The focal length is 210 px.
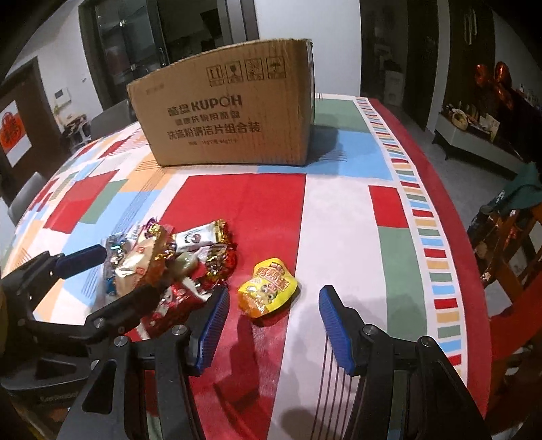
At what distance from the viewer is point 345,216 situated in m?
0.188

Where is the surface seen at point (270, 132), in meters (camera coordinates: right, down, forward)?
(-0.004, -0.111, 0.212)

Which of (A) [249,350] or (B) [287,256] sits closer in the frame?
(A) [249,350]

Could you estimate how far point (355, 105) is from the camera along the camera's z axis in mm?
401

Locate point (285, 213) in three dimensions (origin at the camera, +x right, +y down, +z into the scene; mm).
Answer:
(11, -19, 199)

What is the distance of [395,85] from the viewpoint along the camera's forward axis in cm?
215.7

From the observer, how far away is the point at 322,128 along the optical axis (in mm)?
315

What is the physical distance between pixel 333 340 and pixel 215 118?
0.239 metres

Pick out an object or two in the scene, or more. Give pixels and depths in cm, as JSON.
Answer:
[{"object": "yellow snack pouch", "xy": [268, 291], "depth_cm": 13.3}]

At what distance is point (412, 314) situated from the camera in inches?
4.83

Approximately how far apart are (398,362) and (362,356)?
0.017m

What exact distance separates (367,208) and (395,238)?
4.2 centimetres

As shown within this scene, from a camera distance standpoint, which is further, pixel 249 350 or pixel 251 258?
pixel 251 258

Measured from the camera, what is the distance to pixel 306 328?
0.131m

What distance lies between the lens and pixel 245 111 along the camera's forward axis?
0.641 feet

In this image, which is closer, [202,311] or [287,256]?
[202,311]

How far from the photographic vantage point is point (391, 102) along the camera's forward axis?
2405 millimetres

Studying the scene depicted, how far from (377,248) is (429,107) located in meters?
2.726
